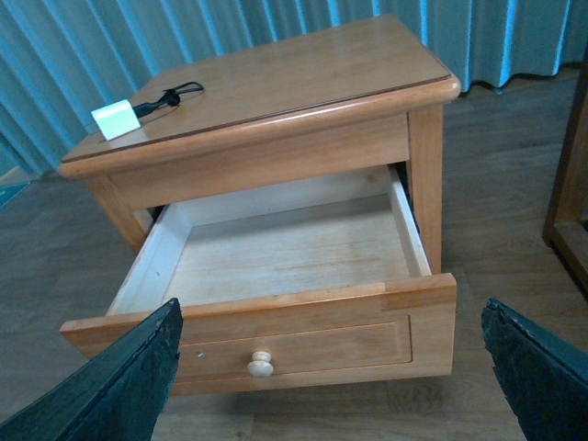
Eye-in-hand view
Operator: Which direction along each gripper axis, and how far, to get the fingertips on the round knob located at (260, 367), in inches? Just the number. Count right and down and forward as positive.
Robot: -1.6, 8.6, 6.1
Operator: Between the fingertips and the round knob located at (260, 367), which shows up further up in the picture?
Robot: the fingertips
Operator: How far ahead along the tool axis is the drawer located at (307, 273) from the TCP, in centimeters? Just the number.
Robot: 30.8
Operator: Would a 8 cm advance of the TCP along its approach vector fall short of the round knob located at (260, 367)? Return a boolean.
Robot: true
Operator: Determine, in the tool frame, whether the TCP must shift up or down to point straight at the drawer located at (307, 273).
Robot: down
